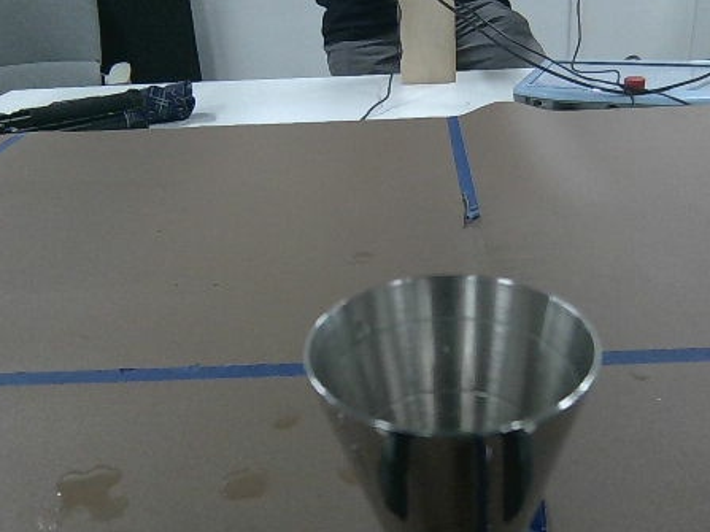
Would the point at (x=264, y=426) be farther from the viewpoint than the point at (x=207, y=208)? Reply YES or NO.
NO
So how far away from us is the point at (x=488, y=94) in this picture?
The point at (x=488, y=94) sits about 116.3 centimetres away.
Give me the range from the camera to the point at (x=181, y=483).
27.0 centimetres or so.
